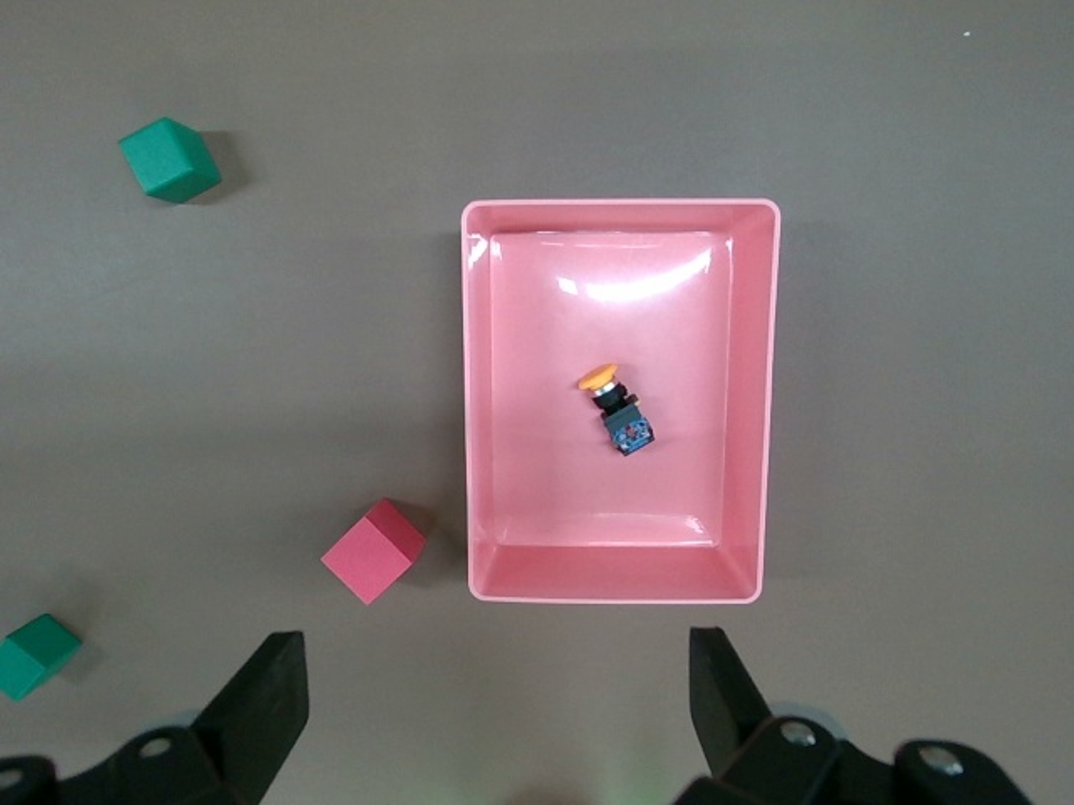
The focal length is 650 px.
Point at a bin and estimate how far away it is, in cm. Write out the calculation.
Location: (759, 403)
Edge pixels: (620, 200), (620, 602)
Size in the image = 602 - 200 = 402 px
Physical size ≈ 32.1 cm
Depth = focal length · physical size / size in the image = 650 · 32.1 / 402 = 51.9 cm
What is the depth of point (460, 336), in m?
0.601
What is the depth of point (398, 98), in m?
0.569
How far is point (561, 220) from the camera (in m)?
0.544
